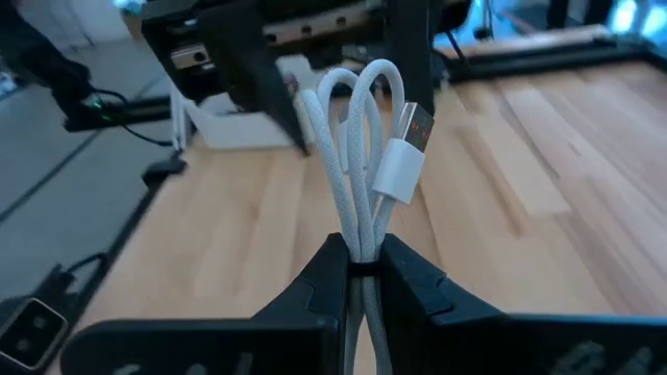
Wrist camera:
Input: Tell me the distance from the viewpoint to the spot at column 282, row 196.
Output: Approx. 39.8 cm
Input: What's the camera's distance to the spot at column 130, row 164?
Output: Approx. 213.2 cm
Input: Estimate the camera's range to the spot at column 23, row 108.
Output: Approx. 319.6 cm
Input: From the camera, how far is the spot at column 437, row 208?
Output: Approx. 34.7 cm
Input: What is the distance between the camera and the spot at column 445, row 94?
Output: Approx. 53.5 cm
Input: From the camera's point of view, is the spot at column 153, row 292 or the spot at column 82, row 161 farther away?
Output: The spot at column 82, row 161
